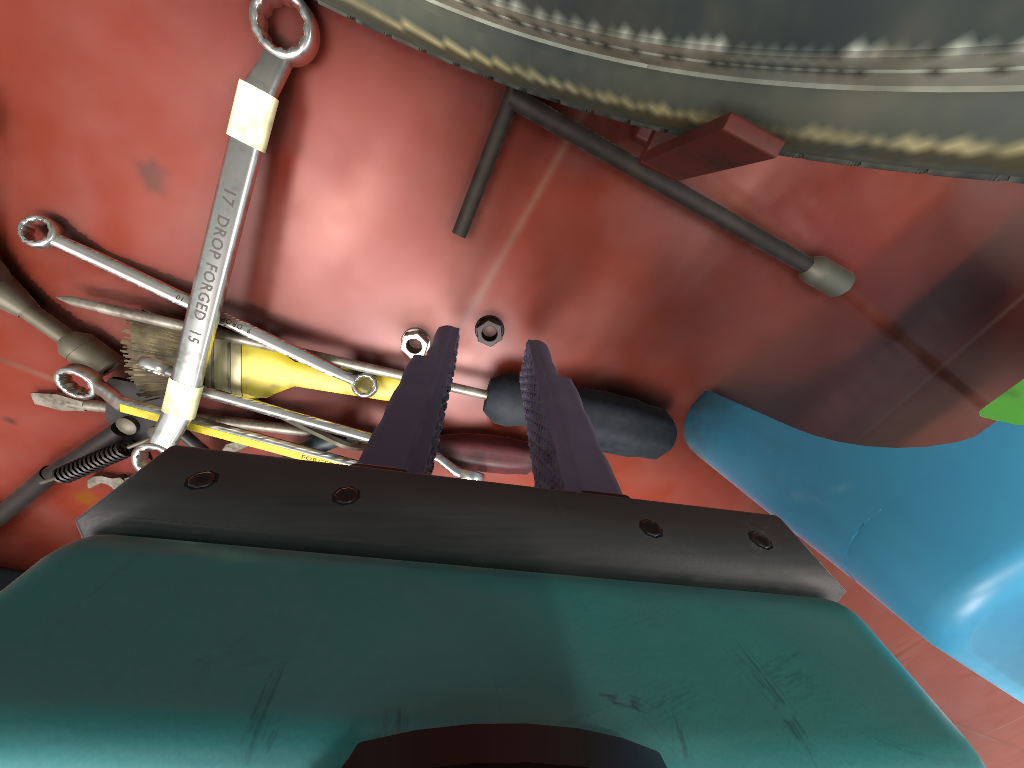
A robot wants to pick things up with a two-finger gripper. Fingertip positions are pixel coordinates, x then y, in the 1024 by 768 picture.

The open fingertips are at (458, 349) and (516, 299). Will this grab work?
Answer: Yes

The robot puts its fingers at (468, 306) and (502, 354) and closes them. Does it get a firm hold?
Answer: Yes

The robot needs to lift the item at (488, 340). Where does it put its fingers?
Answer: [[458, 328], [519, 329]]

